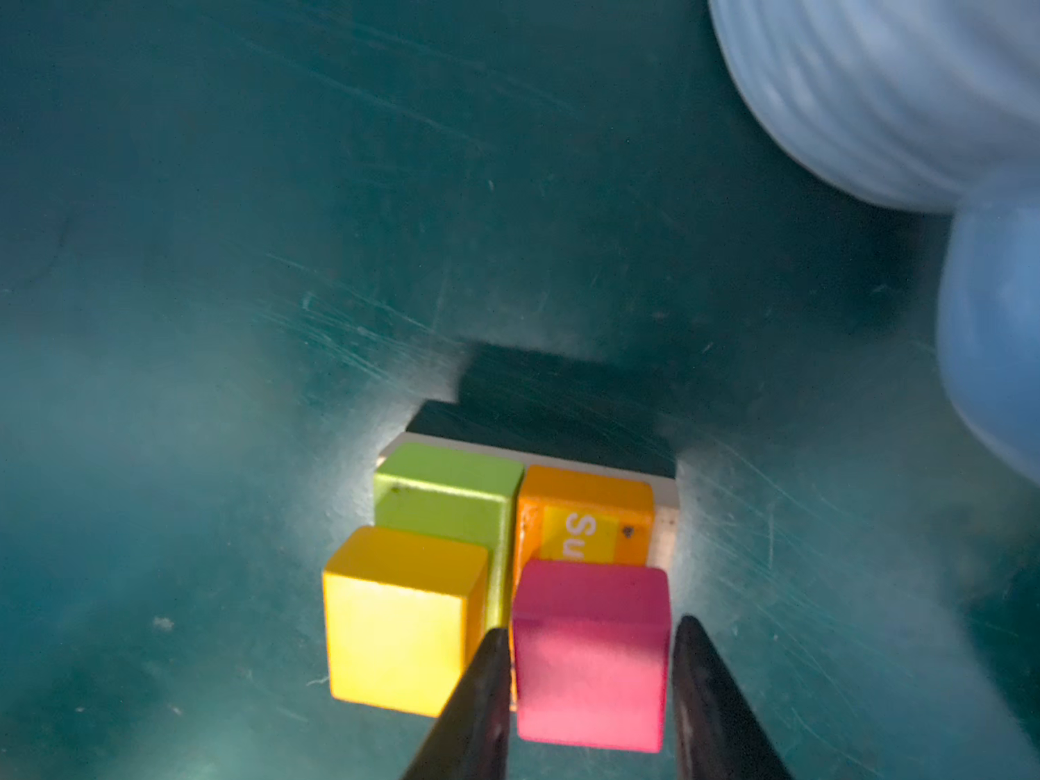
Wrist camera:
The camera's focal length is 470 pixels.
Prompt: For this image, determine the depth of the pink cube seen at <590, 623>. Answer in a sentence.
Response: That's 85mm.

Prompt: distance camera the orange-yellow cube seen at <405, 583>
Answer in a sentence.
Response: That's 89mm.

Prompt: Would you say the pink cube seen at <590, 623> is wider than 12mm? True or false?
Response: True.

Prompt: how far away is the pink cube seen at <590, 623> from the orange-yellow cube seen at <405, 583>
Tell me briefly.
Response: About 36mm apart.

